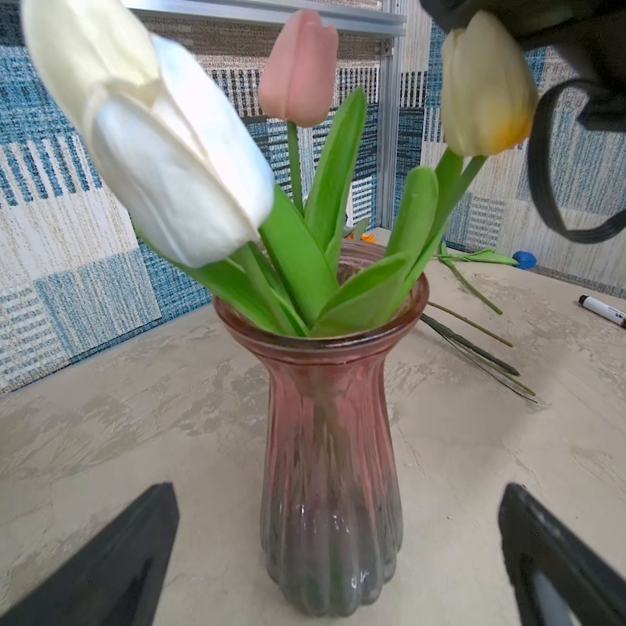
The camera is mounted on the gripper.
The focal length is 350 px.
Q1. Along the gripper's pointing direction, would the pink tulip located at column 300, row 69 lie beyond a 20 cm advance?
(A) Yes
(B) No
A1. B

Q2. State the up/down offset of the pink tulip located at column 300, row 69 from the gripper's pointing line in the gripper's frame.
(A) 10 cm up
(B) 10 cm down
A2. A

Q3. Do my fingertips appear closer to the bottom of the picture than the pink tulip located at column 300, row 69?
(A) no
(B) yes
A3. B

